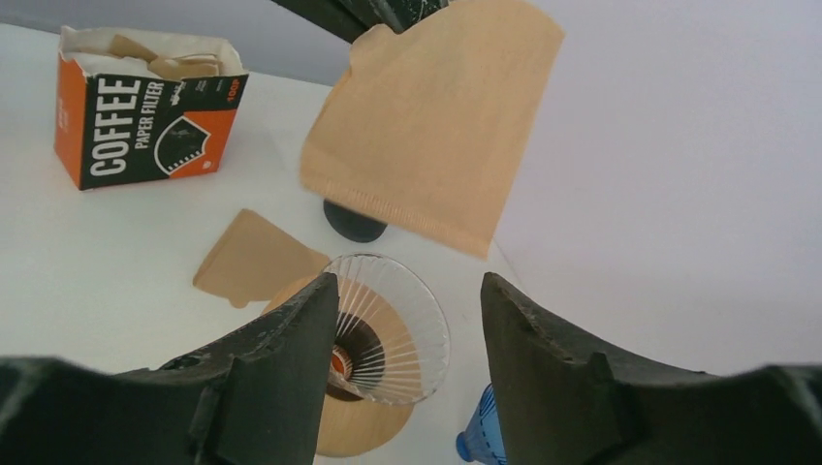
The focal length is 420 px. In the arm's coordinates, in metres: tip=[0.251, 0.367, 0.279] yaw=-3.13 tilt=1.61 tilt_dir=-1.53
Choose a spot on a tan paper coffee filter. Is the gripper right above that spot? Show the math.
Tan paper coffee filter: pixel (418, 139)
Going straight down, the gripper lands at: (213, 452)
Gap right in the image ≈ -0.019 m, after correcting for the viewing angle (in raw pixels, the point is right of the landing spot)
Gap up in the image ≈ 0.031 m
Image right, in the arm's axes = (cos(yaw), sin(yaw)) = (cos(-3.13), sin(-3.13)) = (-1.000, -0.012)
Image up, in the arm's axes = (-sin(yaw), cos(yaw)) = (0.012, -1.000)
Move = gap right × image right + gap up × image up = -0.019 × (-1.000, -0.012) + 0.031 × (0.012, -1.000) = (0.019, -0.031) m
Target = tip + move = (0.251, 0.367) + (0.019, -0.031) = (0.270, 0.336) m
Distance to move = √(0.019² + (-0.031)²) = 0.036 m
Lined up (within 0.02 m)? 0.036 ≥ 0.02, so no
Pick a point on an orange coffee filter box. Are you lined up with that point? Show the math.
Orange coffee filter box: pixel (149, 84)
Going straight down, the gripper lands at: (213, 452)
Gap right in the image ≈ -0.148 m
Gap up in the image ≈ 0.216 m
Image right, in the arm's axes = (cos(yaw), sin(yaw)) = (cos(-3.13), sin(-3.13)) = (-1.000, -0.012)
Image up, in the arm's axes = (-sin(yaw), cos(yaw)) = (0.012, -1.000)
Move = gap right × image right + gap up × image up = -0.148 × (-1.000, -0.012) + 0.216 × (0.012, -1.000) = (0.151, -0.214) m
Target = tip + move = (0.251, 0.367) + (0.151, -0.214) = (0.402, 0.153) m
Distance to move = √(0.151² + (-0.214)²) = 0.262 m
Lined up (within 0.02 m)? 0.262 ≥ 0.02, so no
